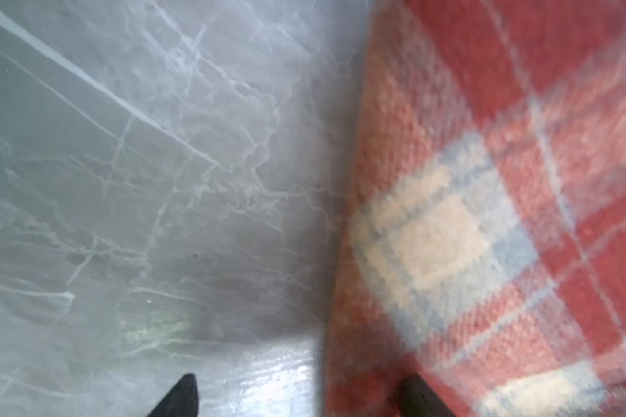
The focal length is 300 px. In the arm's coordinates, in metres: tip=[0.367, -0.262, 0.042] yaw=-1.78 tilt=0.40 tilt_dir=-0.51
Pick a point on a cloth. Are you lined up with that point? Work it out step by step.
Cloth: at (587, 387)
Spot straight below the gripper: (290, 349)
Gap right in the picture ~ 0.115 m
Gap up in the picture ~ -0.012 m
Picture right, in the arm's axes = (cos(yaw), sin(yaw)) = (cos(-1.78), sin(-1.78)) = (-0.208, -0.978)
Picture up, in the arm's axes = (-sin(yaw), cos(yaw)) = (0.978, -0.208)
Move = gap right * picture right + gap up * picture up = 0.115 * (-0.208, -0.978) + (-0.012) * (0.978, -0.208) = (-0.036, -0.110) m
Goal = tip + move = (0.367, -0.262) + (-0.036, -0.110) = (0.331, -0.372) m
Length of the move = sqrt((-0.036)**2 + (-0.110)**2) = 0.116 m
Lined up (within 0.02 m)? 0.116 >= 0.02, so no
